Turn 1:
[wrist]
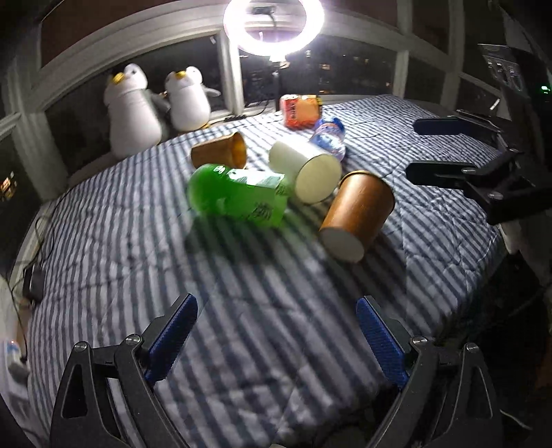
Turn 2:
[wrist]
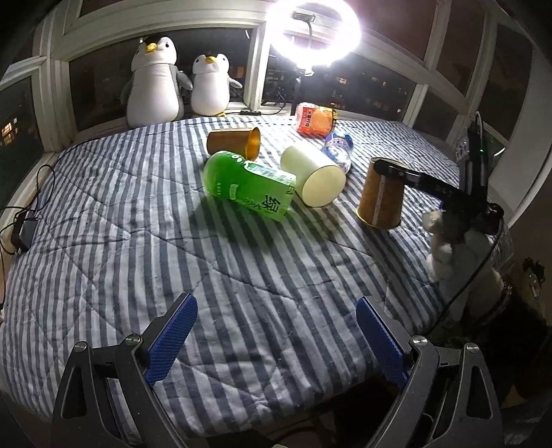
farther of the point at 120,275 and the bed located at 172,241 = The bed located at 172,241.
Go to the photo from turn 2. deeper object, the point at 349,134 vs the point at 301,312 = The point at 349,134.
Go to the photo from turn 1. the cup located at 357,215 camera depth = 7.7 inches.
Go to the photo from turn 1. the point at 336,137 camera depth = 12.8 inches.
